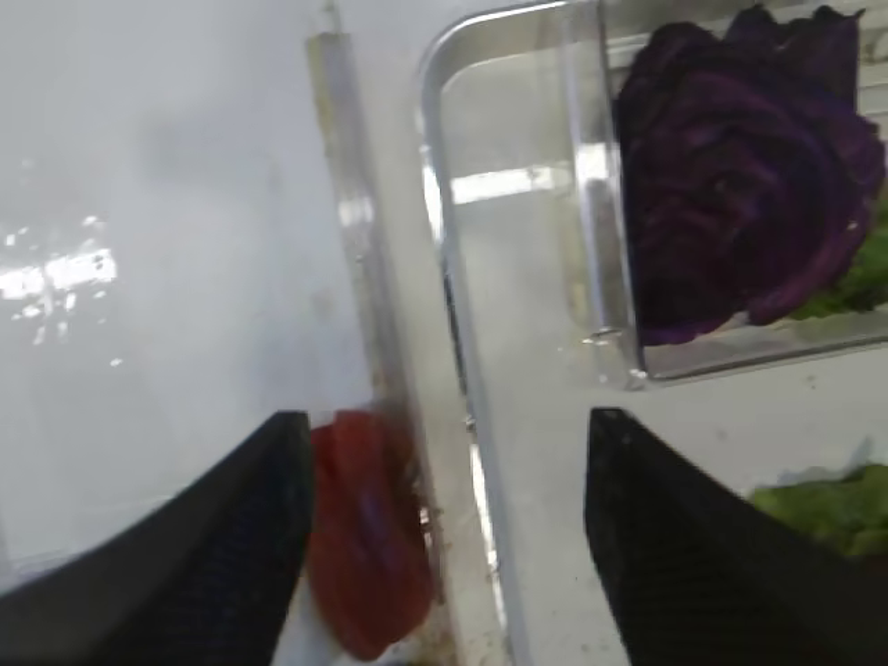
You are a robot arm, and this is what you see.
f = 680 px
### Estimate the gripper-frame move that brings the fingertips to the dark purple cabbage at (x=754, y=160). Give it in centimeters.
Right by 10.8 cm, then up by 2.9 cm, then forward by 13.7 cm.

